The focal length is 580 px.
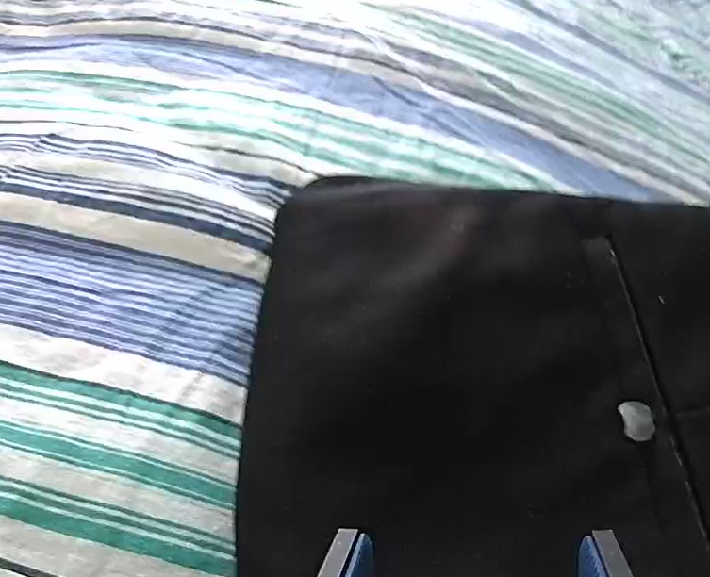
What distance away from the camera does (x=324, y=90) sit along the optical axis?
0.347 m

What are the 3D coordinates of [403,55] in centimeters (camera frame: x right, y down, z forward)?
(2.8, -17.2, 40.4)

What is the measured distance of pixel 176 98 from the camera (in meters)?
0.307

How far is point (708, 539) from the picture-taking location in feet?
0.437

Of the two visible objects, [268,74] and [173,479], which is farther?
[268,74]

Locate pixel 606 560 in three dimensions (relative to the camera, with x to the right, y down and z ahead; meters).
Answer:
(0.046, 0.050, 0.091)

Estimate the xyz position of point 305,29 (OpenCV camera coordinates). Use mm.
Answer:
(-43, -192, 403)

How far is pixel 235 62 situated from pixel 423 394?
27.3 centimetres

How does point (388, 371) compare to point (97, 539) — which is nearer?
point (97, 539)

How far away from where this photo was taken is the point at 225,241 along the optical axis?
23.1cm

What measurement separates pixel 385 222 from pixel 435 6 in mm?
387

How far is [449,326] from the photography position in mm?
184

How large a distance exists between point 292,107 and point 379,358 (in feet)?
0.646

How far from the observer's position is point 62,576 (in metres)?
0.128

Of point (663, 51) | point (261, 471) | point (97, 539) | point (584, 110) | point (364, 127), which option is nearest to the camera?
point (97, 539)

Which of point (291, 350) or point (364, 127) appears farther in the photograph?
point (364, 127)

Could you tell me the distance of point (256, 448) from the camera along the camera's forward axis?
0.542 feet

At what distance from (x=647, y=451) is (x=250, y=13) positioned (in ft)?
1.313

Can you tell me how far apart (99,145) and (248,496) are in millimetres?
194

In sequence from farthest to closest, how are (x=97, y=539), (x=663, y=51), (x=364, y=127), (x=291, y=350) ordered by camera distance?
(x=663, y=51) > (x=364, y=127) > (x=291, y=350) > (x=97, y=539)

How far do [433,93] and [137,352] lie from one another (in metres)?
0.274

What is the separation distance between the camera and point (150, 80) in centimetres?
31.7

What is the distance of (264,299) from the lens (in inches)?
8.10
